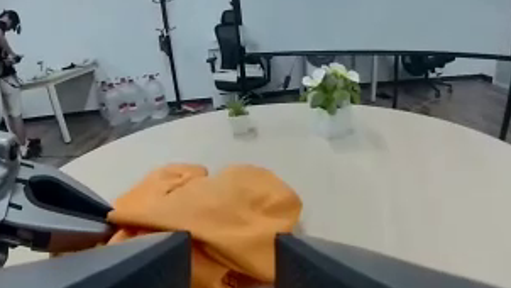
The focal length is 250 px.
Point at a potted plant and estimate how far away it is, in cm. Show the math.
Position in the image: (332, 90)
Endpoints: (330, 65), (330, 136)
Size in the image = 136 - 65 = 71 px
True size ~ 14.1 cm
Depth = focal length * true size / size in the image = 250 * 14.1 / 71 = 49.6 cm
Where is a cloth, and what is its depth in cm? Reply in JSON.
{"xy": [234, 212], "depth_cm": 20.6}
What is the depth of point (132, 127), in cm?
285.7
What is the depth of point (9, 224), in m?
0.15
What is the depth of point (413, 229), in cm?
26.2
